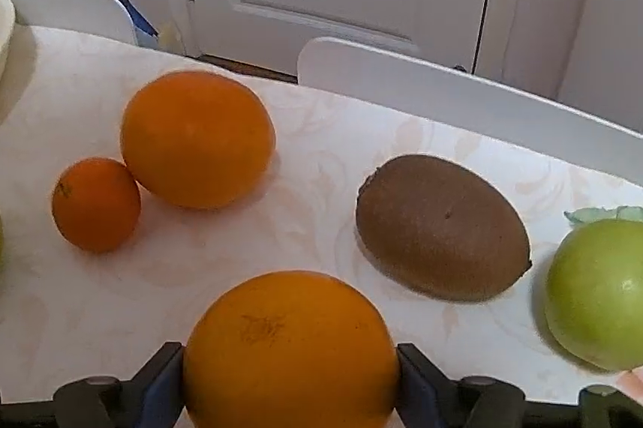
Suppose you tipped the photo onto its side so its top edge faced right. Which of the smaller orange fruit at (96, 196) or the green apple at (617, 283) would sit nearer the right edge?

The smaller orange fruit.

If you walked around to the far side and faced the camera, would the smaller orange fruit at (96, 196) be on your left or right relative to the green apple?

Right.

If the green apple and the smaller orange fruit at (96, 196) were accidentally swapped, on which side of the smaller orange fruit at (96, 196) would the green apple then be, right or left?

Left.

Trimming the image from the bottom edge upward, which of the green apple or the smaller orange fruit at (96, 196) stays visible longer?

The smaller orange fruit.

